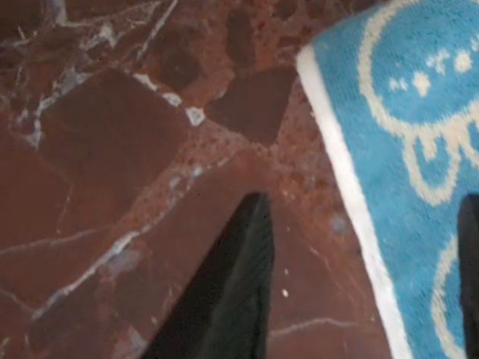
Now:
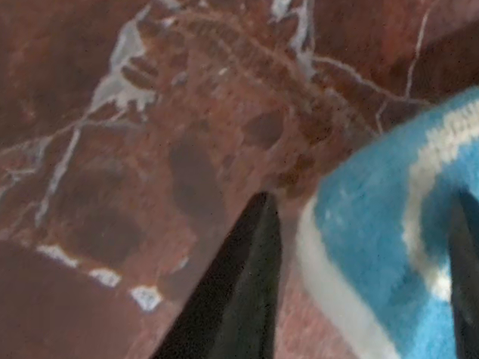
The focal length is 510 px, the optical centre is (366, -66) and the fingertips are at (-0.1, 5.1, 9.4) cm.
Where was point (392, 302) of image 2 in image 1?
[353, 123]
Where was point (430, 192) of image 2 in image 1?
[376, 40]
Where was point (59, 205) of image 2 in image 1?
[154, 46]
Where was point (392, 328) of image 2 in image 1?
[352, 141]
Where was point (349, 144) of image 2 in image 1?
[333, 20]
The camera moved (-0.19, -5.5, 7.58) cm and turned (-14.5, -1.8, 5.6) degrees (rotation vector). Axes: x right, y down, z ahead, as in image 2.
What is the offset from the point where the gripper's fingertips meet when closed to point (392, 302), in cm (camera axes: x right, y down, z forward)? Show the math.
Match in image 1: (353, 123)
Lens distortion: small
Corrected for the turn = (353, 123) rotated by (14.5, 1.8, -5.6) degrees = (381, -14)
Shift in y = -14 - 302 = -316 px
Pixels from centre = -14 - (-66) = 52 px
Depth = (focal length * move down - pixels from centre * move ahead) / shift = (510 * (-5.5) - 52 * 7.58) / (-316) = (-2805 - 394.16) / (-316) = -3199.16 / (-316) = 10.1 cm
Right of the camera ≈ 0.5 cm
Down from the camera ≈ 6.8 cm
Offset = (right, down, depth) - fingertips = (0.5, 6.8, 10.1) - (-0.1, 5.1, 9.4) = (0.6, 1.7, 0.7) cm
Is that point where the fingertips would close? no
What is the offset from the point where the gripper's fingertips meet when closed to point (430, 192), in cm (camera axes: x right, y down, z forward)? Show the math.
Match in image 1: (376, 40)
Lens distortion: small
Corrected for the turn = (376, 40) rotated by (14.5, 1.8, -5.6) degrees = (396, -93)
Shift in y = -93 - 192 = -285 px
Pixels from centre = -93 - (-66) = -27 px
Depth = (focal length * move down - pixels from centre * move ahead) / shift = (510 * (-5.5) - (-27) * 7.58) / (-285) = (-2805 - (-204.66)) / (-285) = -2600.34 / (-285) = 9.1 cm
Right of the camera ≈ 1.1 cm
Down from the camera ≈ 4.3 cm
Offset = (right, down, depth) - fingertips = (1.1, 4.3, 9.1) - (-0.1, 5.1, 9.4) = (1.2, -0.8, -0.3) cm
Is that point where the fingertips would close? yes
